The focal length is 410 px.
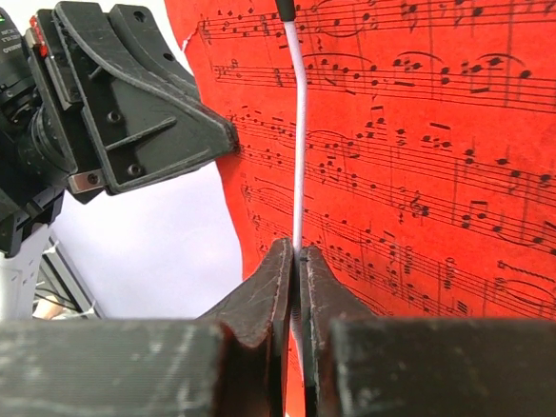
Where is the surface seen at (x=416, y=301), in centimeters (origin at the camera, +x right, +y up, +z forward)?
(5.2, -3.5, 15.2)

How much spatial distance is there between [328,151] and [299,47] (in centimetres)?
3.9

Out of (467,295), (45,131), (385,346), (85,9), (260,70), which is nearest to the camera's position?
(385,346)

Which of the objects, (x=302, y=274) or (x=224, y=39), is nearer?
(x=302, y=274)

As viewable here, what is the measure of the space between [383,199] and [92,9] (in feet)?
0.62

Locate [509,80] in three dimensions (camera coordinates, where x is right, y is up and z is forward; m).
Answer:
(0.059, 0.033, 0.101)

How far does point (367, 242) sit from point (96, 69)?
160 mm

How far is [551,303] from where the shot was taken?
117 millimetres

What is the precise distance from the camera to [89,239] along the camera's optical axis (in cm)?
71.1

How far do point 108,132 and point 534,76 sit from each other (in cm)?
19.2

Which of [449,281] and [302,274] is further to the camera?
[449,281]

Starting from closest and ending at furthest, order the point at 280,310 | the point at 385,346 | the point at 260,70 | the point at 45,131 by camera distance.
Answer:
the point at 385,346 → the point at 280,310 → the point at 260,70 → the point at 45,131

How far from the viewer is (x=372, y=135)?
133mm

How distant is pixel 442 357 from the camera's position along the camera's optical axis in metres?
0.03

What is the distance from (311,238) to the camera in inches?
7.13

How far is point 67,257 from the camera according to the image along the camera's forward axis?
72.2 centimetres

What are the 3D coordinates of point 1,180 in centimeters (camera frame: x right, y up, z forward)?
(-19.3, 2.0, 29.9)

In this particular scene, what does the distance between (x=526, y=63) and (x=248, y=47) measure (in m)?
0.10

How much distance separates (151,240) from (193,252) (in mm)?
73

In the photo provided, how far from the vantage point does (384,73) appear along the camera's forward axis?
120mm

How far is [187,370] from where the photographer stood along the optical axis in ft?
0.11

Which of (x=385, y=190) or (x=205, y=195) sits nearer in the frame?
(x=385, y=190)

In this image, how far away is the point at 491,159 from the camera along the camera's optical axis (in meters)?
0.11
